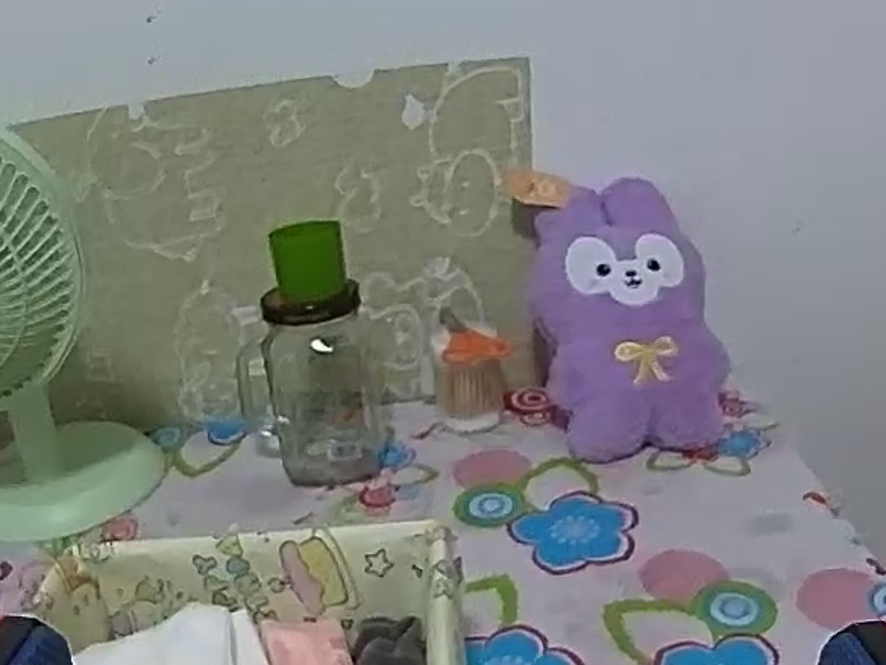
> Would lifting the purple plush rabbit seen at x=639, y=371 straight up in the picture leave it on the right side of the image?
Yes.
> Which direction, left or right, would you tug the purple plush rabbit seen at x=639, y=371 to get it nearer the middle of the image?
Left.
